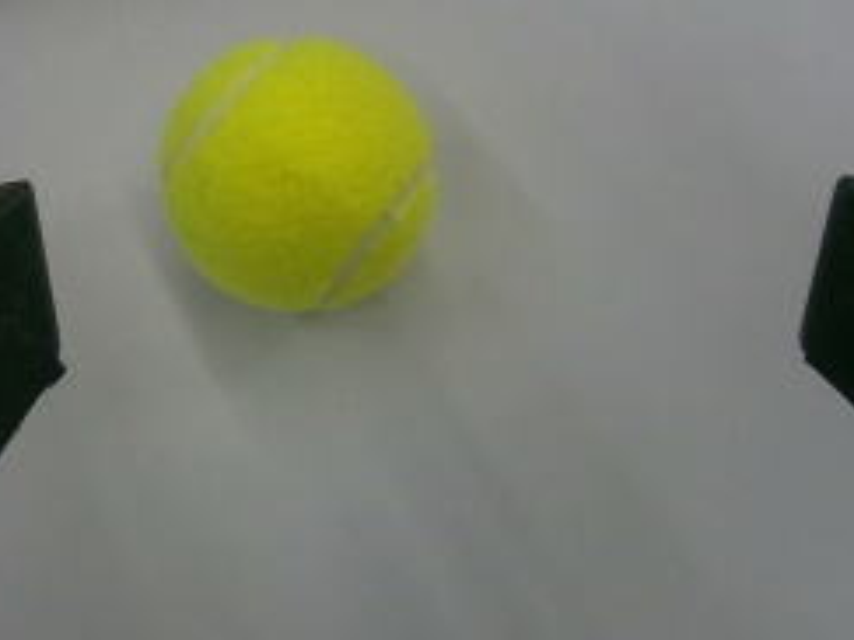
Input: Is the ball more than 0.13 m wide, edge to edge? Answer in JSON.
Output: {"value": false}
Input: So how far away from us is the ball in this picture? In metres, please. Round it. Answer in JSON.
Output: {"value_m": 0.16}
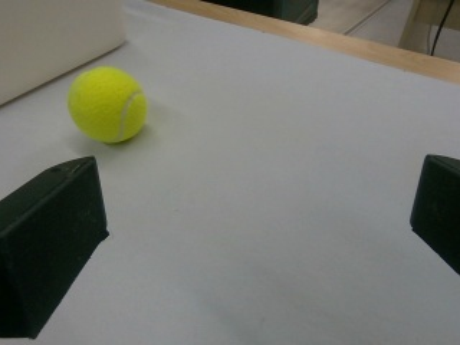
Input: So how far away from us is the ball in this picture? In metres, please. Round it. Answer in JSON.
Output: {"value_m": 0.25}
